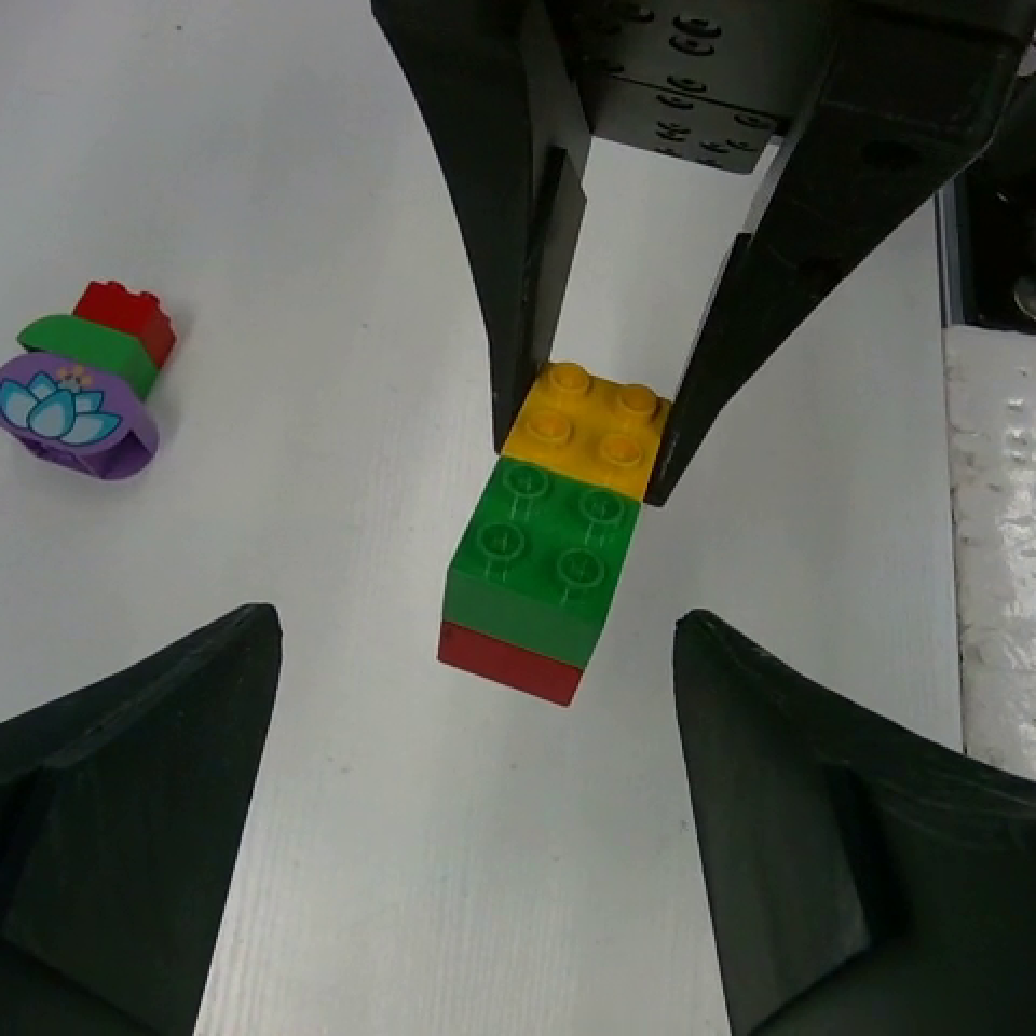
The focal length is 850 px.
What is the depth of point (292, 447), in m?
0.381
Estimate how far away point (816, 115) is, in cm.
11.1
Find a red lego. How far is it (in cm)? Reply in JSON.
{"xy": [510, 659], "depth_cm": 17.6}
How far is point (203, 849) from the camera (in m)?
0.115
